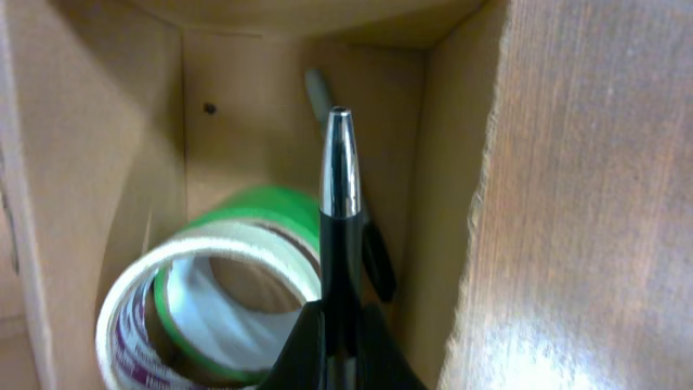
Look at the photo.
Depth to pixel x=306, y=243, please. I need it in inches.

That's 5.9 inches.

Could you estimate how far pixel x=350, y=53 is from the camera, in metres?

0.185 metres.

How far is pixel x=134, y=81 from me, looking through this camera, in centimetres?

Estimated at 14.8 centimetres.

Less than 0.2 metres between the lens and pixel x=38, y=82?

Yes.

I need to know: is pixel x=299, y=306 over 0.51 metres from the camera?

No.

